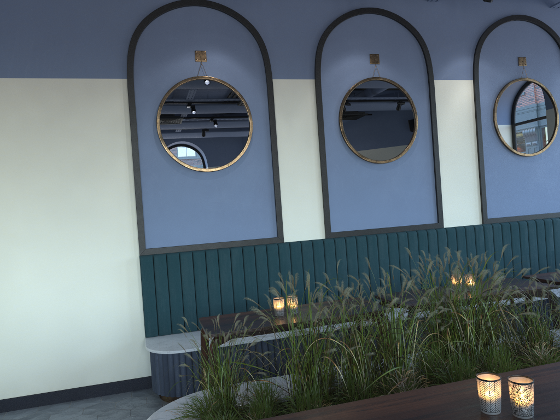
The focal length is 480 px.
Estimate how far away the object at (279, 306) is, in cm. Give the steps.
Opposite edges: (278, 297), (279, 316)
True size: about 13.0 cm
Size in pixels = sqrt((279 - 278)^2 + (316 - 297)^2) = 19 px
Distance = focal length * true size / size in pixels = 480 * 13.0 / 19 = 328.4 cm
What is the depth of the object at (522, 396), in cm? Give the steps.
Opposite edges: (520, 375), (521, 418)
True size: about 14.4 cm
Size in pixels = sqrt((521 - 520)^2 + (418 - 375)^2) = 43 px
Distance = focal length * true size / size in pixels = 480 * 14.4 / 43 = 160.7 cm
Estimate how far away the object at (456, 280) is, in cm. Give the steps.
Opposite edges: (454, 274), (454, 286)
True size: about 8.8 cm
Size in pixels = 286 - 274 = 12 px
Distance = focal length * true size / size in pixels = 480 * 8.8 / 12 = 352.0 cm
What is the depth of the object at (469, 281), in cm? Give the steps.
Opposite edges: (469, 273), (469, 288)
True size: about 10.8 cm
Size in pixels = 288 - 273 = 15 px
Distance = focal length * true size / size in pixels = 480 * 10.8 / 15 = 345.6 cm
